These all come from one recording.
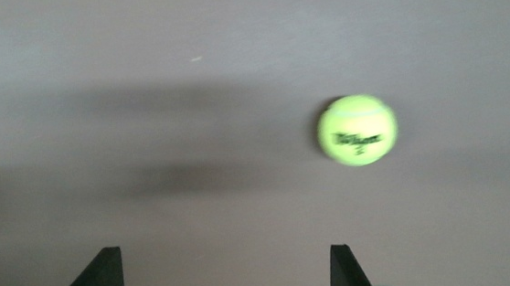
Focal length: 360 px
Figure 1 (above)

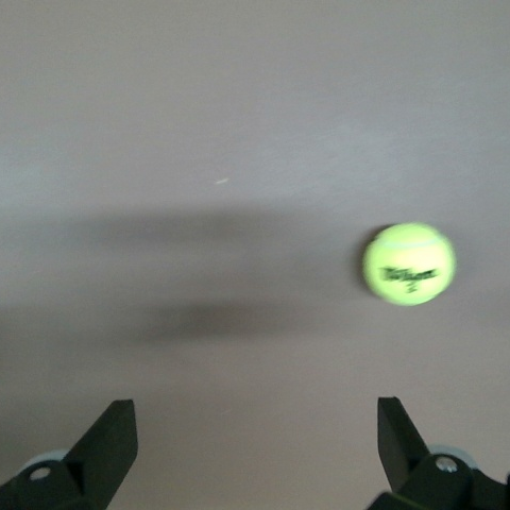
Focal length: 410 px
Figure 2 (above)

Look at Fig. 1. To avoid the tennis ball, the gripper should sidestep left.
